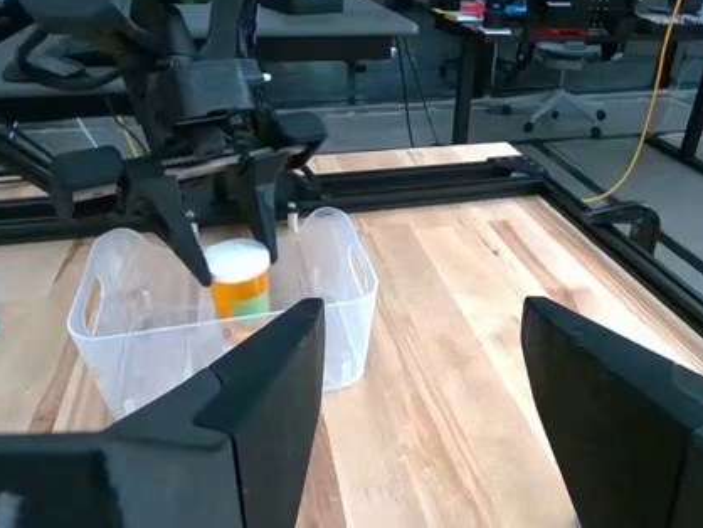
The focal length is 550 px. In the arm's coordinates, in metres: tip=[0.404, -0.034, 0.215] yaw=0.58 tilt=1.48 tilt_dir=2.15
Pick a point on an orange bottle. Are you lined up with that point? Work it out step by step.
Orange bottle: pixel (239, 279)
Spot straight below the gripper: below the image
Error right in the image ≈ -0.098 m
Error up in the image ≈ 0.203 m
Image right, in the arm's axes = (cos(yaw), sin(yaw)) = (cos(0.58), sin(0.58)) = (0.836, 0.548)
Image up, in the arm's axes = (-sin(yaw), cos(yaw)) = (-0.548, 0.836)
Move = error right · image right + error up · image up = -0.098 · (0.836, 0.548) + 0.203 · (-0.548, 0.836) = (-0.193, 0.116) m
New position = tip + move = (0.404, -0.034) + (-0.193, 0.116) = (0.211, 0.082) m
Distance to move = √((-0.193)² + 0.116²) = 0.225 m
Lined up (within 0.02 m)? 0.225 ≥ 0.02, so no
